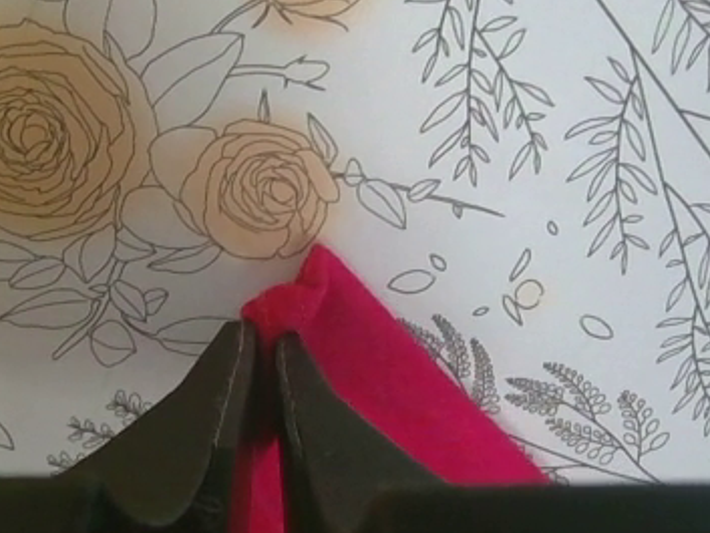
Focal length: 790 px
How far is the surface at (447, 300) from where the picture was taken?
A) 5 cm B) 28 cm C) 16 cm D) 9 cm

C)

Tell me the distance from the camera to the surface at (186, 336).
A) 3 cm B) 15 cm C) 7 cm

B)

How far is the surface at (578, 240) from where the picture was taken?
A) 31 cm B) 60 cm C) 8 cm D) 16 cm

D)

